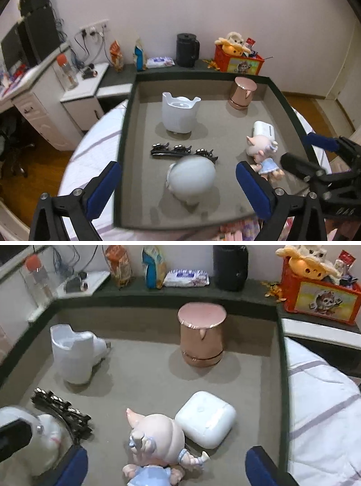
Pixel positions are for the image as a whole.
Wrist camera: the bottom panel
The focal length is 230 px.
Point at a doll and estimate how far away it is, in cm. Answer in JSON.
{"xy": [155, 461], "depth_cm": 15.1}
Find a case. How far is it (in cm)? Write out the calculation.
Pixel: (206, 419)
Opposite edges: (185, 403), (227, 435)
Size in the image = sqrt((227 - 185)**2 + (435 - 403)**2) = 53 px
True size ~ 4.2 cm
Depth = focal length * true size / size in the image = 230 * 4.2 / 53 = 18.2 cm
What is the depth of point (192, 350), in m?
0.218
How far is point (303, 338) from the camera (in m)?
0.675
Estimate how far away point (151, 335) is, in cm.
26.4
